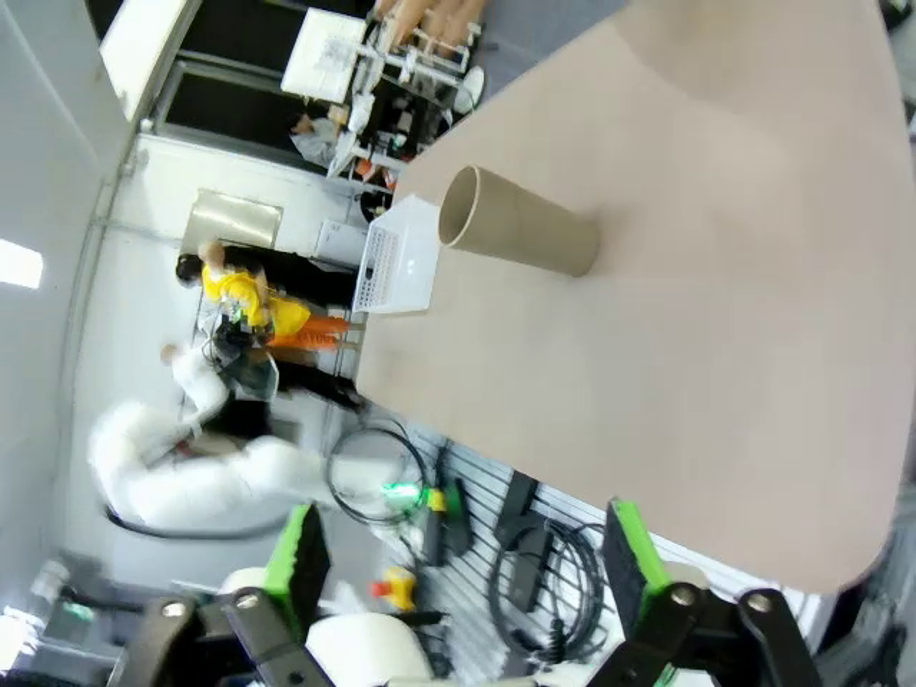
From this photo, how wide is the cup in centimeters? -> 7.1 centimeters
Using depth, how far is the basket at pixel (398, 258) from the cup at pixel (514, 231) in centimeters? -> 66.5 centimeters
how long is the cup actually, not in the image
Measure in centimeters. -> 17.1 centimeters
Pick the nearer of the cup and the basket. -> The cup
